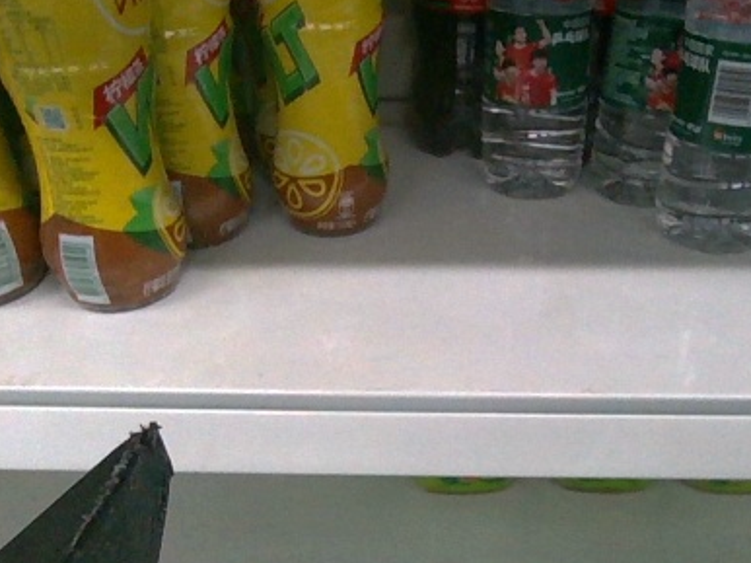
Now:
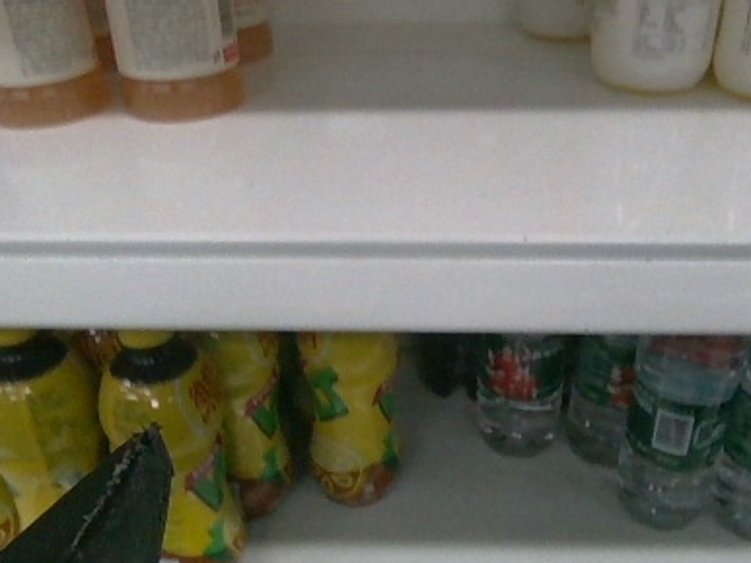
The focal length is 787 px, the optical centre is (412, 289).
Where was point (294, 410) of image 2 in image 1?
[254, 111]
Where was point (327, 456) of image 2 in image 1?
[294, 157]
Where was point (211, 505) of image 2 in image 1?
[134, 160]
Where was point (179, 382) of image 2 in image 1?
out of view
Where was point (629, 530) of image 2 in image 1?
[675, 255]
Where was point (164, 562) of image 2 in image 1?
[74, 239]
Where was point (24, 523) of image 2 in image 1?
out of view
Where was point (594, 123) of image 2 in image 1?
out of view
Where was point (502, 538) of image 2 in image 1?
[516, 262]
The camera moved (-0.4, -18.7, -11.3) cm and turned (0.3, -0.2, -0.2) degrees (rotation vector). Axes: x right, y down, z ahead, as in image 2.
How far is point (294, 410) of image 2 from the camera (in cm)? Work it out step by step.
Match in image 1: (254, 111)
Lens distortion: small
Corrected for the turn = (254, 111) rotated by (-0.3, 0.2, 0.2) degrees = (258, 115)
Shift in y = 115 - 410 = -295 px
Pixels from centre = 115 - 289 = -174 px
Depth = (focal length * move down - pixels from centre * move ahead) / shift = (787 * (-18.7) - (-174) * (-11.3)) / (-295) = (-14716.9 - 1966.2) / (-295) = -16683.1 / (-295) = 56.6 cm
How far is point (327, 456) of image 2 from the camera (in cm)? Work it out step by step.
Match in image 1: (294, 157)
Lens distortion: small
Corrected for the turn = (294, 157) rotated by (-0.3, 0.2, 0.2) degrees = (297, 161)
Shift in y = 161 - 456 = -295 px
Pixels from centre = 161 - 289 = -128 px
Depth = (focal length * move down - pixels from centre * move ahead) / shift = (787 * (-18.7) - (-128) * (-11.3)) / (-295) = (-14716.9 - 1446.4) / (-295) = -16163.3 / (-295) = 54.8 cm
